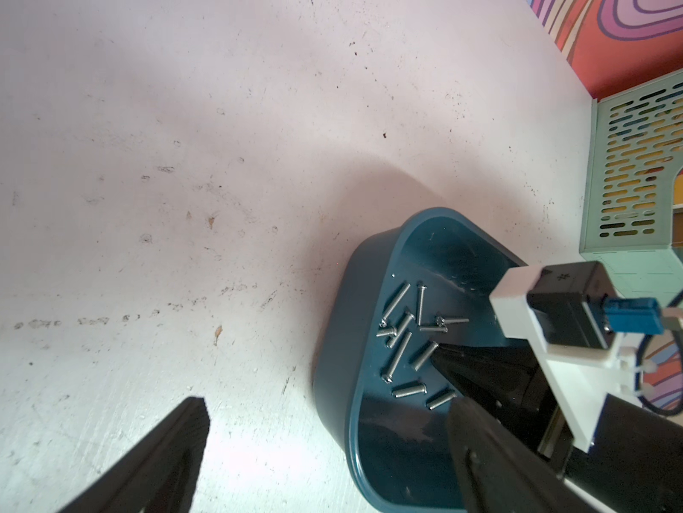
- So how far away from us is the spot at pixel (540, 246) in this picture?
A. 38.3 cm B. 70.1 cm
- A.
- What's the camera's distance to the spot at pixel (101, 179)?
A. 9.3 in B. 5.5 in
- B.
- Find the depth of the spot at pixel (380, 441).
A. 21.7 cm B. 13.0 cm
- A.
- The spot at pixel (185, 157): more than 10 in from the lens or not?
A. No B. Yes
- A.
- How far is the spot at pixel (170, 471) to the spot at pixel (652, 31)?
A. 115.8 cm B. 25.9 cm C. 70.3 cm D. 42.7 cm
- C.
